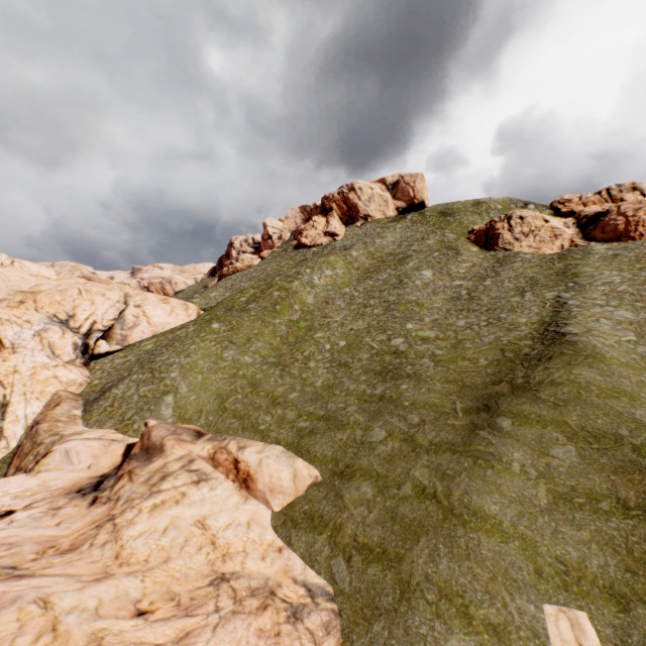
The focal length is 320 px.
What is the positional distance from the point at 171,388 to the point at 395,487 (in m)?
19.8

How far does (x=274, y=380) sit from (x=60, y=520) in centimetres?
1669

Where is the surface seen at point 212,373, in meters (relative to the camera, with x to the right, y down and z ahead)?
(-9.84, 4.54, 28.77)

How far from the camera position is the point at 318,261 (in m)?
51.1

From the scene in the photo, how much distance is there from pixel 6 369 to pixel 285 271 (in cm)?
4742

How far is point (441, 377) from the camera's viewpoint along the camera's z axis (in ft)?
74.8

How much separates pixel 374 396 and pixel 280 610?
14.4 meters

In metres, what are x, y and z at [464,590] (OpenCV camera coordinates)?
(4.37, 8.26, 9.96)

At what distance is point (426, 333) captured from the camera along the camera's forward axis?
99.2 feet

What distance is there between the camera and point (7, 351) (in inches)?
1083

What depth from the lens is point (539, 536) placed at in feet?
36.7

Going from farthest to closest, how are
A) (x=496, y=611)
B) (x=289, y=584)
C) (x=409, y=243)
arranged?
1. (x=409, y=243)
2. (x=289, y=584)
3. (x=496, y=611)

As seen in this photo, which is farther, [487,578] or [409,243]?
[409,243]

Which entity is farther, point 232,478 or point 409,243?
point 409,243

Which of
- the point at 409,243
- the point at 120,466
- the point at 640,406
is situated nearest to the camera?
the point at 640,406

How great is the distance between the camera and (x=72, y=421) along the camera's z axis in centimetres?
2409

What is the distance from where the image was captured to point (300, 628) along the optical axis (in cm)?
959

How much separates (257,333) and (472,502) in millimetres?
26887

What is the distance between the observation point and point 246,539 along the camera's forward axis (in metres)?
12.9

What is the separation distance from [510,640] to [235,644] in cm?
731

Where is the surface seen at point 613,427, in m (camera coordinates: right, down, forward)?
(12.98, 4.67, 14.45)

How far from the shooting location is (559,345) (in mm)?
21141

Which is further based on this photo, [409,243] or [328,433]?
[409,243]
